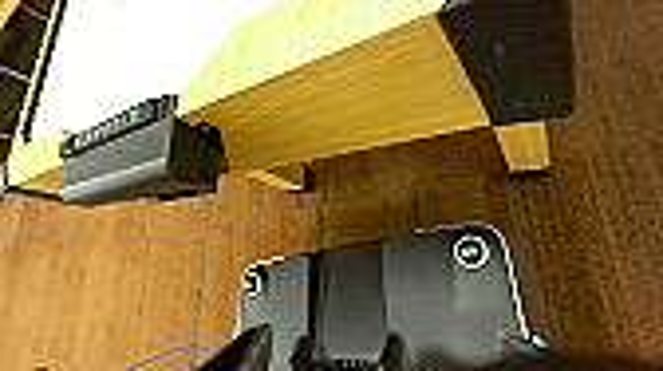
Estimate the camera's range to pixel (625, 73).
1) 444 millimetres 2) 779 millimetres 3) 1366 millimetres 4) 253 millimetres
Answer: 2)
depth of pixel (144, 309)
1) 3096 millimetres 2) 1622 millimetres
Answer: 2)
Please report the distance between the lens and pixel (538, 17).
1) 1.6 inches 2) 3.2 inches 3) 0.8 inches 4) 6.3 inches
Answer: 4)
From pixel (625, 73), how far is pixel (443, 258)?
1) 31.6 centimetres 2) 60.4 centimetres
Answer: 2)
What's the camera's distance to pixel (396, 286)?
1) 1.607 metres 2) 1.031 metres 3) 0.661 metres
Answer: 3)
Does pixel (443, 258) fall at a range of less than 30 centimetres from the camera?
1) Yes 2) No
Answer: 2)
